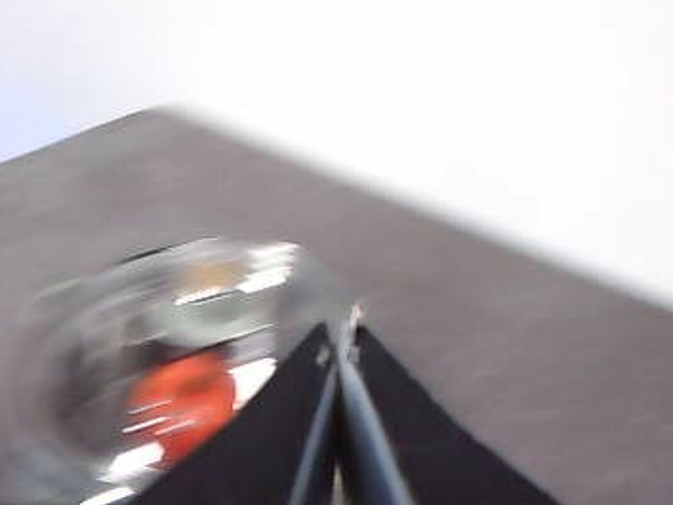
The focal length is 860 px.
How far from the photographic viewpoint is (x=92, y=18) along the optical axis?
1.252 m

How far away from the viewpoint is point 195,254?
707 mm

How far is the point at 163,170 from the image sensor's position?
1.105m

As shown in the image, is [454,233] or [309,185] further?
[309,185]

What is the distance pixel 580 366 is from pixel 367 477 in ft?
2.559

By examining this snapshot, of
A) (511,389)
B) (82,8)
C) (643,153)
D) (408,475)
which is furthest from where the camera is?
(82,8)

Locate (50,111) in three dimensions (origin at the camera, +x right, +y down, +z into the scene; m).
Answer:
(-0.467, -0.231, 1.394)

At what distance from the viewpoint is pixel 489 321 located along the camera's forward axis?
889 millimetres

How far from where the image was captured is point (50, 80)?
4.480 ft

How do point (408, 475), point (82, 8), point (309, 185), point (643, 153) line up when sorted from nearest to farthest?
point (408, 475), point (643, 153), point (309, 185), point (82, 8)

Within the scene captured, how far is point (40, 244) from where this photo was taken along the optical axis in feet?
3.089

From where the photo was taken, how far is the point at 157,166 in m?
1.113

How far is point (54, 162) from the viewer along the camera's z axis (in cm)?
109.4

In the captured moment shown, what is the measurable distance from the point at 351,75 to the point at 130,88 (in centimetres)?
39.7

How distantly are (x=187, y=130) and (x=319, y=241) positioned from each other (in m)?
0.330

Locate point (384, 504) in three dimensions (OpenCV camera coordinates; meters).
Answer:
(0.005, 0.026, 0.092)

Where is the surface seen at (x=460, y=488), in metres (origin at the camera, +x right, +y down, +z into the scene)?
(0.012, 0.022, 0.085)

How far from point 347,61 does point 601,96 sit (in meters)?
0.319

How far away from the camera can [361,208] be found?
1.063 metres

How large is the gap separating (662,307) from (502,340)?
197mm

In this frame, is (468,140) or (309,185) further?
(309,185)

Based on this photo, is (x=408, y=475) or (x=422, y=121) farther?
(x=422, y=121)

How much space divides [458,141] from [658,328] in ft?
1.001
